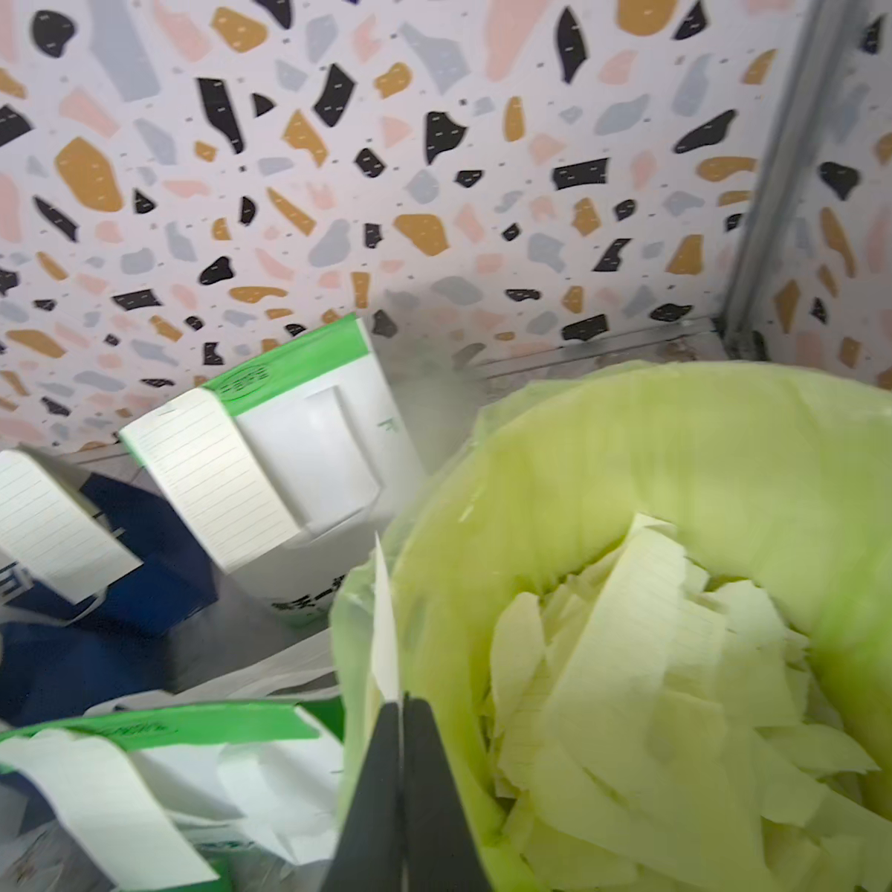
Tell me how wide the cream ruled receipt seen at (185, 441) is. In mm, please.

70

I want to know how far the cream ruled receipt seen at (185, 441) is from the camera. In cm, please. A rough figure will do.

38

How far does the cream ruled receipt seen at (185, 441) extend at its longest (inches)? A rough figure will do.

5

